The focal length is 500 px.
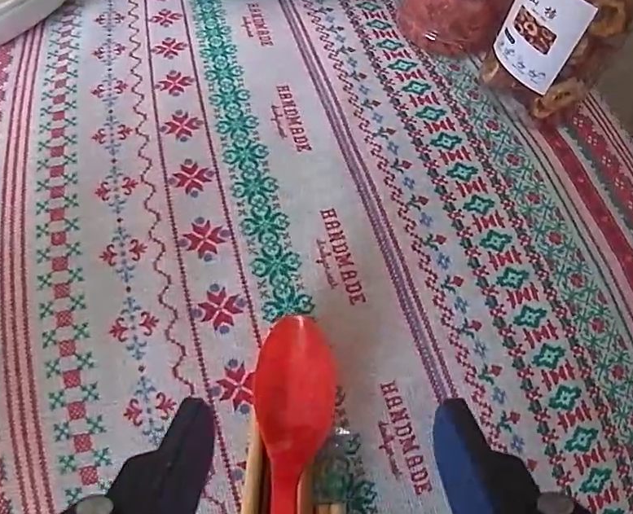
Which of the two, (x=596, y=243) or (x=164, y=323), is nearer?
(x=164, y=323)

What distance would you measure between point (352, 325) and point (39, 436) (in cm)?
11.6

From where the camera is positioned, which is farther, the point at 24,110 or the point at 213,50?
the point at 213,50

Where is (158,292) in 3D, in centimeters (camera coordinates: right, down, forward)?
(-5.6, 1.2, 17.1)

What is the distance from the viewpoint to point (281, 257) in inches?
7.27

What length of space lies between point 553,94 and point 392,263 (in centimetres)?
12.5

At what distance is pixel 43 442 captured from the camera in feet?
0.459

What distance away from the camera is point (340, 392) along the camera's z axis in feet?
0.535

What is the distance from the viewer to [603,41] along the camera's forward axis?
0.610ft

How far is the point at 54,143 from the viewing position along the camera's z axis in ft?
0.640

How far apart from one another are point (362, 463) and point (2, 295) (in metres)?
0.144

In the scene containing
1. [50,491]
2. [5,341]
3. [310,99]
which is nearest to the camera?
[50,491]

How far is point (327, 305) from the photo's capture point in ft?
0.584

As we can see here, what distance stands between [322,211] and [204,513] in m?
0.119

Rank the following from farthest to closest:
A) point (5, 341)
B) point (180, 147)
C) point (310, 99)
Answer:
point (310, 99), point (180, 147), point (5, 341)

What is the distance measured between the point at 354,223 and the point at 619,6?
154 mm

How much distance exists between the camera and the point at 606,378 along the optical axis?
17.6 cm

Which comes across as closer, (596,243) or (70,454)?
(70,454)

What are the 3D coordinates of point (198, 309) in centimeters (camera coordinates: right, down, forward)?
(-4.1, 1.8, 17.1)

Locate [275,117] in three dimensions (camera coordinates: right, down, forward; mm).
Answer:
(-18, -62, 216)

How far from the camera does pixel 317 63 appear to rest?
0.779 ft

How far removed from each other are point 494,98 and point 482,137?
3.6 centimetres

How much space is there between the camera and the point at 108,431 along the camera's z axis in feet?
0.480
